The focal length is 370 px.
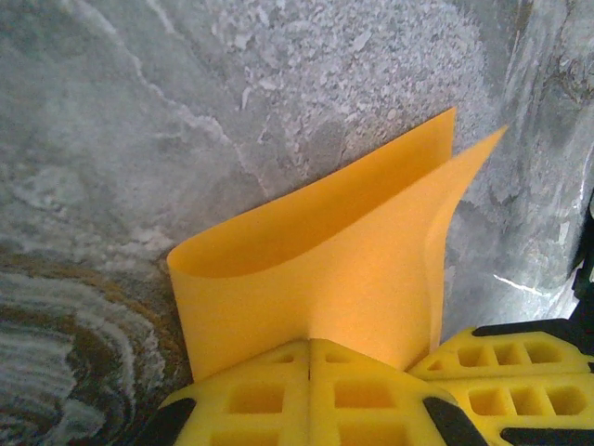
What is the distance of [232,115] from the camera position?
0.200 feet

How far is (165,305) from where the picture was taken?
0.06 meters

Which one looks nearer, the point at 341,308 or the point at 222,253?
the point at 222,253

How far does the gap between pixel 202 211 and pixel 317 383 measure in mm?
38

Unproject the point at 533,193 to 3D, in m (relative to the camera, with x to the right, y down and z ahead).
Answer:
(0.124, -0.016, 0.193)

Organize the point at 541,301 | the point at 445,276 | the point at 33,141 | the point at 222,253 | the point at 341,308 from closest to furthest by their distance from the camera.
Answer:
1. the point at 33,141
2. the point at 222,253
3. the point at 341,308
4. the point at 445,276
5. the point at 541,301

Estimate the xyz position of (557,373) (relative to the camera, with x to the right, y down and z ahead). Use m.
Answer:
(0.088, 0.051, 0.123)

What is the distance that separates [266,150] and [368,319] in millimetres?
64

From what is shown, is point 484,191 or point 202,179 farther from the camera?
point 484,191

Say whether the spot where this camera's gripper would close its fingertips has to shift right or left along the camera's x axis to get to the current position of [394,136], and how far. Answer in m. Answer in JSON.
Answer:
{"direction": "right", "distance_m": 0.023}

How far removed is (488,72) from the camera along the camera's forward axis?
11.9cm

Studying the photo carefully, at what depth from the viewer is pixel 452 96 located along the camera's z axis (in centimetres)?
10.8

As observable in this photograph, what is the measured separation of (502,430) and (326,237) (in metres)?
0.09

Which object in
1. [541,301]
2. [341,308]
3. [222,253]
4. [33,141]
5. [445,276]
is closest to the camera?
[33,141]

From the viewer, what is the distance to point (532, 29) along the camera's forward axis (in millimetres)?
133

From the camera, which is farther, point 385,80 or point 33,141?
point 385,80

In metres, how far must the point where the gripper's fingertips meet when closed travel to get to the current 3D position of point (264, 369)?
0.02

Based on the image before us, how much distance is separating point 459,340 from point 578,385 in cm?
4.0

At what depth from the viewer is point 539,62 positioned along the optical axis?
0.482ft

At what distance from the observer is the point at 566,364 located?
12.5 cm

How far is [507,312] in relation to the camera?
230 millimetres

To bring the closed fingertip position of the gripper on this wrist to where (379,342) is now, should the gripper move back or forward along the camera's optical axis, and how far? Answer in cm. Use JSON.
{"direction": "forward", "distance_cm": 2.5}

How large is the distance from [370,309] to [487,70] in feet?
0.28

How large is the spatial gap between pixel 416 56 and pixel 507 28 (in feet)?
0.18

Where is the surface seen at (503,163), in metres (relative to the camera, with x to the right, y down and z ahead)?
(0.084, -0.025, 0.151)

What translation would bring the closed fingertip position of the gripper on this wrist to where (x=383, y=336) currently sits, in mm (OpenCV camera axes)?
(26, 2, 26)

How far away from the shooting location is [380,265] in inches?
4.12
